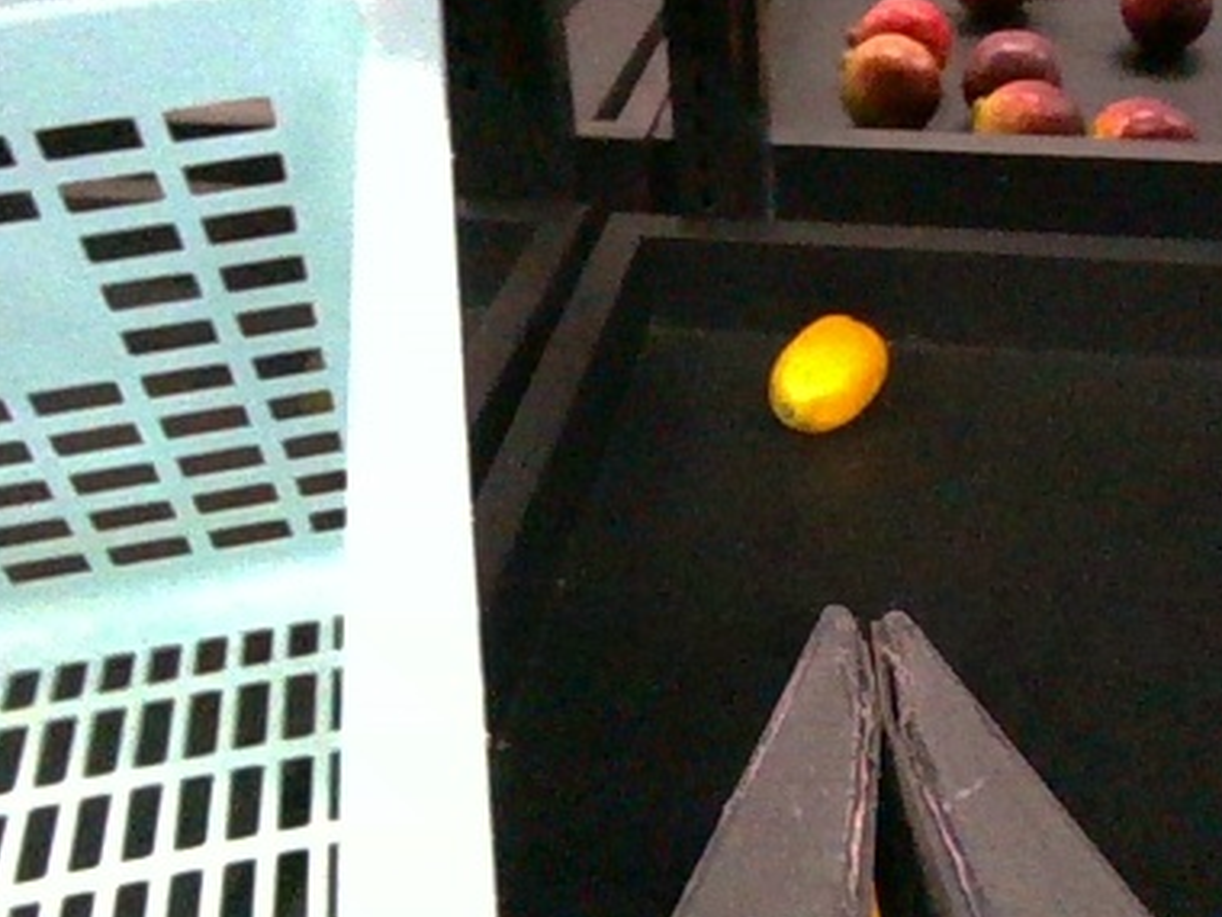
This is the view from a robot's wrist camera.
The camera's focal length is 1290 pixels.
**Jaw opening for the small yellow oval fruit at (824, 371)? Reply in plain English.**
Roughly 8.3cm.

**Camera distance of the basket at (120, 419)? Reply in plain English.**
Looks like 35.9cm.

**Taking depth into account, what's the distance between the basket at (120, 419) and the small yellow oval fruit at (824, 371)? Reply in plain English.**
That's roughly 44.9cm.

